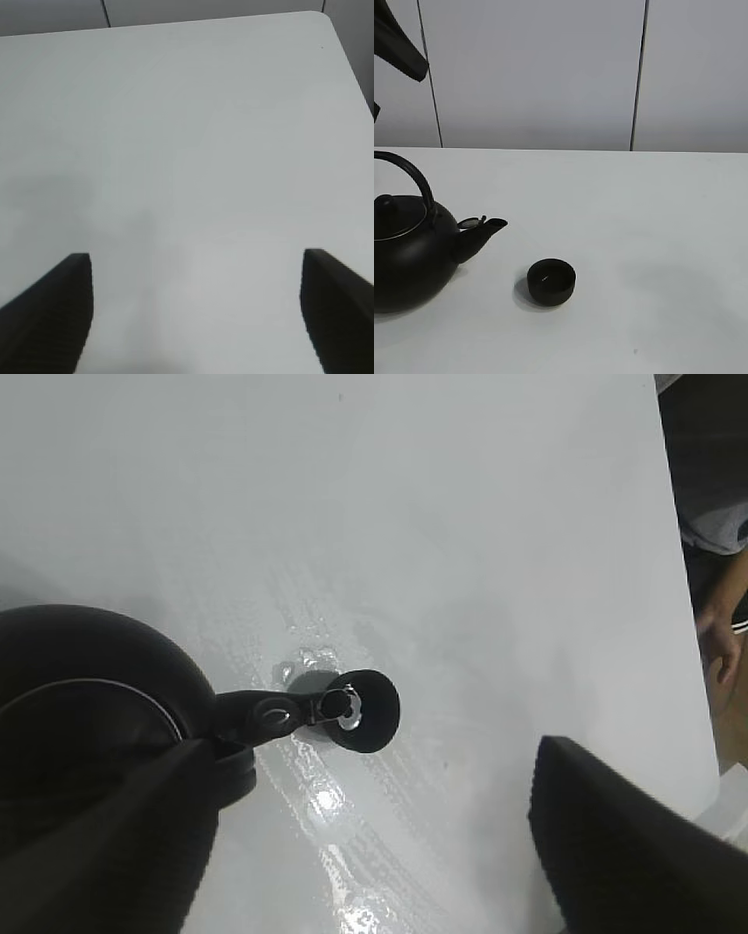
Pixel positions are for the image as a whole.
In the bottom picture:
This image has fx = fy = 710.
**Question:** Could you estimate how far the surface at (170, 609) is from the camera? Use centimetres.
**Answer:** roughly 32.6 cm

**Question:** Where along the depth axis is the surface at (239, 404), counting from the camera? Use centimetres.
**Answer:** roughly 35.5 cm

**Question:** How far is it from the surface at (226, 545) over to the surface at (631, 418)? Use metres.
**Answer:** roughly 0.390 m

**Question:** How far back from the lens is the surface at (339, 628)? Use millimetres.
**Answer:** roughly 382 mm

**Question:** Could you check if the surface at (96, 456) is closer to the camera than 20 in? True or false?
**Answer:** true

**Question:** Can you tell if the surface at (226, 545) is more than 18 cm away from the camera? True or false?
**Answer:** true

